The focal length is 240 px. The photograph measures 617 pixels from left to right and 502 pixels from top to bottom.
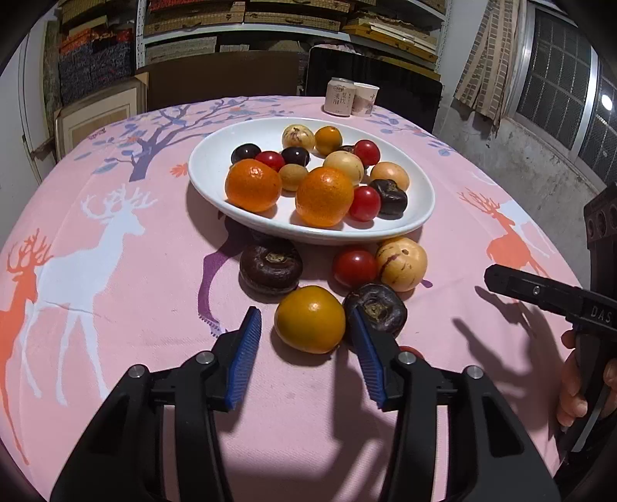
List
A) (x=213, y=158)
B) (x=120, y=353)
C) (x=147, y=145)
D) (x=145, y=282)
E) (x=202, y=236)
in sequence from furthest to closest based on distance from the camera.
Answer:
(x=147, y=145) > (x=213, y=158) > (x=202, y=236) > (x=145, y=282) > (x=120, y=353)

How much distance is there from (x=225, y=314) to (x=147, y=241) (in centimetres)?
9.9

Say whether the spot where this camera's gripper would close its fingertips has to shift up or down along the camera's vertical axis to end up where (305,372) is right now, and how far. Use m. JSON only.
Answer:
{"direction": "down", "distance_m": 0.032}

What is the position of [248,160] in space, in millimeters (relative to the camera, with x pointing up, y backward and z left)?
(72, -168, 43)

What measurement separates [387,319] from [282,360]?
65 mm

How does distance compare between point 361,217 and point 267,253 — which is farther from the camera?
point 361,217

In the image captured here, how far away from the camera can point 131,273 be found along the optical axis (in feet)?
0.474

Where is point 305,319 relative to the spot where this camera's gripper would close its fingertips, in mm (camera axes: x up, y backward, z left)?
(3, 18, -1)

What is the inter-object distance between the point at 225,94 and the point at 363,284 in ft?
4.267

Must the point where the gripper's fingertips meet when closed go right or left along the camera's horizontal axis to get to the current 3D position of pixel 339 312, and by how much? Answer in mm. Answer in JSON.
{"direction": "right", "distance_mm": 18}

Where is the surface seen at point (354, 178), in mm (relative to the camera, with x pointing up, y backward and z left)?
(75, -224, -49)

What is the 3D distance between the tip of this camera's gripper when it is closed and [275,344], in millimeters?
25

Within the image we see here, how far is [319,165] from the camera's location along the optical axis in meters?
0.268

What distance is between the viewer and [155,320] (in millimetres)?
127

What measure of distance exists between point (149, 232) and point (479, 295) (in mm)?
302

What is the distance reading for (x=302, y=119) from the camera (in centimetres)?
31.1

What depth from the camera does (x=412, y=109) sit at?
1.267m

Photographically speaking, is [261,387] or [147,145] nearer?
[261,387]

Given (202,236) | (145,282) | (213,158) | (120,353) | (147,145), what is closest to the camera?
(120,353)

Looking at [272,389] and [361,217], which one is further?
[361,217]

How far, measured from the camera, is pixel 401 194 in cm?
20.6

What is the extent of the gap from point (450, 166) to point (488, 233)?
19.0cm

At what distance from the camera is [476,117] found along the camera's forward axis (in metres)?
1.072

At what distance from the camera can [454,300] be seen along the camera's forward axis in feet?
0.553

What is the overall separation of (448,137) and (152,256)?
188.4 centimetres

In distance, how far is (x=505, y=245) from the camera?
235 millimetres

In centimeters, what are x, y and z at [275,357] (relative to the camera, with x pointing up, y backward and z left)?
(-5.9, -12.6, 1.7)
